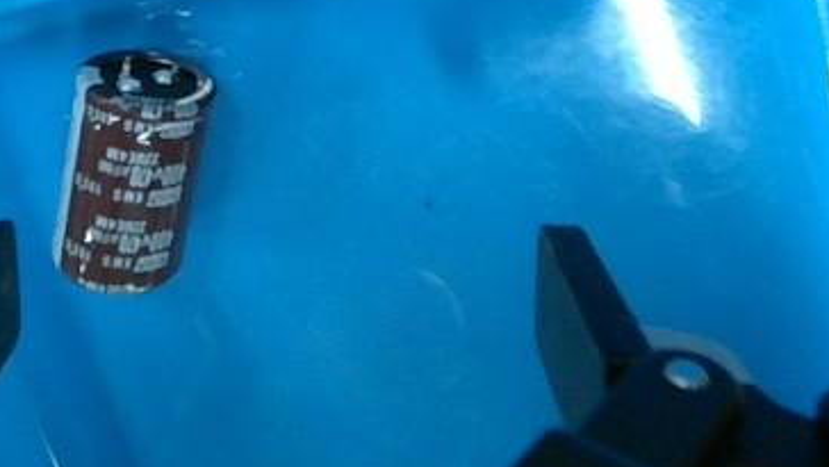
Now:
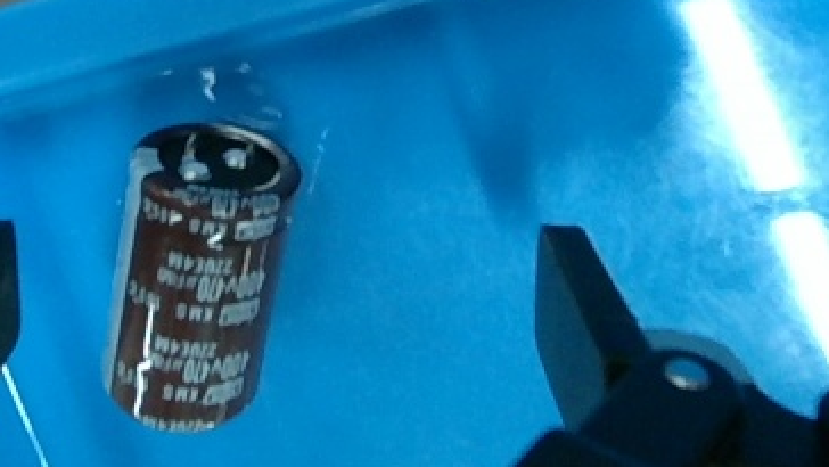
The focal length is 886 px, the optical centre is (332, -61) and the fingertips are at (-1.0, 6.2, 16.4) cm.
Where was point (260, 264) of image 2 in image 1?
[182, 158]
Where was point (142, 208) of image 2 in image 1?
[86, 113]
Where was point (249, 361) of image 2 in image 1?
[174, 237]
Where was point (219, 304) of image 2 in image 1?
[148, 189]
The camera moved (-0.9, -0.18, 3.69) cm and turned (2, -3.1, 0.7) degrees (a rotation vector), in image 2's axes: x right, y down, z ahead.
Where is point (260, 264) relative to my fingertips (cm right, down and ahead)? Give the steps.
In image 1: (182, 158)
Lens distortion: small
With the camera's turn undone = (182, 158) rotated by (-2, 3.1, -0.7) degrees = (233, 191)
Shift in y = 191 - 264 = -73 px
Pixels from centre = 191 - (-61) = 252 px
Depth = (focal length × move down - pixels from centre × move ahead) / shift = (886 × (-0.18) - 252 × 3.69) / (-73) = (-159.48 - 929.88) / (-73) = -1089.36 / (-73) = 14.9 cm
Right of the camera = (x - centre x) × depth / focal length = (260 - 332) × 14.9 / 886 = -1.2 cm
Down from the camera = (y - centre y) × depth / focal length = (264 - (-61)) × 14.9 / 886 = 5.5 cm
From the fingertips = (right, down, depth) - fingertips = (-1.2, 5.5, 14.9) - (-1.0, 6.2, 16.4) = (-0.2, -0.7, -1.5) cm
Between the fingers? yes
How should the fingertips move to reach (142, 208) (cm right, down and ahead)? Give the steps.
In image 1: (86, 113)
Lens distortion: small
With the camera's turn undone = (86, 113) rotated by (-2, 3.1, -0.7) degrees = (138, 145)
Shift in y = 145 - 208 = -63 px
Pixels from centre = 145 - (-61) = 206 px
Depth = (focal length × move down - pixels from centre × move ahead) / shift = (886 × (-0.18) - 206 × 3.69) / (-63) = (-159.48 - 760.14) / (-63) = -919.62 / (-63) = 14.6 cm
Right of the camera = (x - centre x) × depth / focal length = (142 - 332) × 14.6 / 886 = -3.1 cm
Down from the camera = (y - centre y) × depth / focal length = (208 - (-61)) × 14.6 / 886 = 4.4 cm
From the fingertips = (right, down, depth) - fingertips = (-3.1, 4.4, 14.6) - (-1.0, 6.2, 16.4) = (-2.1, -1.8, -1.8) cm
Between the fingers? no
